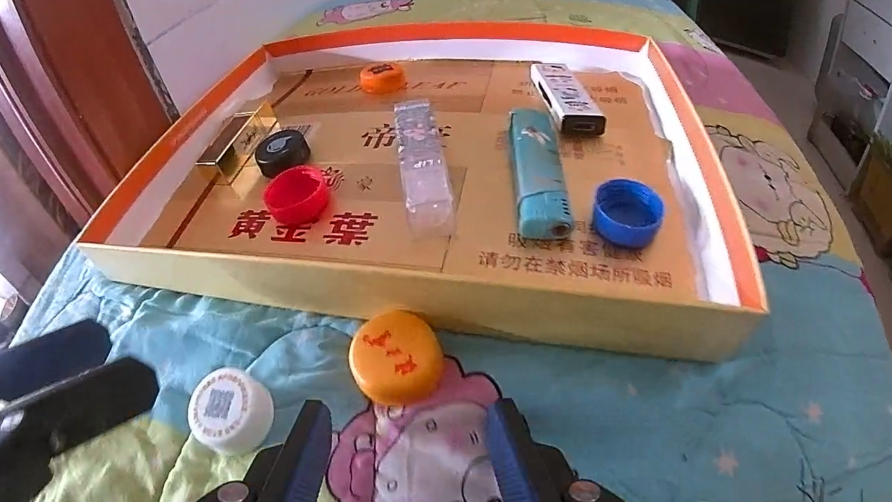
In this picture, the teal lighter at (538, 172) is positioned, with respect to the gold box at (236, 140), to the right.
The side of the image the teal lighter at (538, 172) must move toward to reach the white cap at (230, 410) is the left.
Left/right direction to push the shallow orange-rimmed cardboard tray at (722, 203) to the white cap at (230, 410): left.
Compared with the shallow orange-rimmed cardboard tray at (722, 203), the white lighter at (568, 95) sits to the left in the photo.
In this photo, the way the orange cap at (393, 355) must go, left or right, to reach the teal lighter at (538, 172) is right.
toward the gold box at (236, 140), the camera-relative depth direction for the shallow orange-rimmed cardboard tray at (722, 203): farther
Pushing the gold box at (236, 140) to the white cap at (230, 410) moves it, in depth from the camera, closer
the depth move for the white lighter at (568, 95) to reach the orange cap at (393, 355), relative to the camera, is closer
